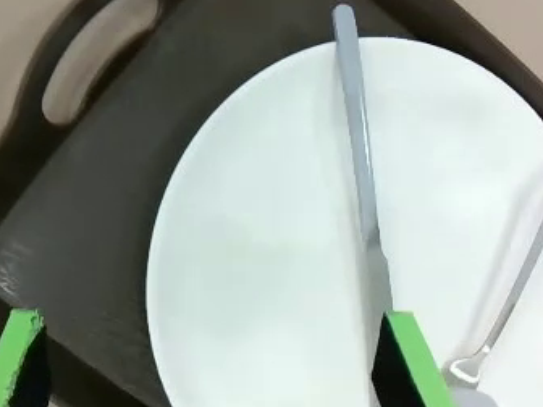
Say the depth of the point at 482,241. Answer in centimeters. 32.3cm
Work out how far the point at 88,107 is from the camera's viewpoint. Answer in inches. 11.1in
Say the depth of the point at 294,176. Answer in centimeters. 29.6cm
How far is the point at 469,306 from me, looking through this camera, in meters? 0.320m
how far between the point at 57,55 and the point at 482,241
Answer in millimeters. 254mm
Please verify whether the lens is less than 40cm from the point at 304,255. yep
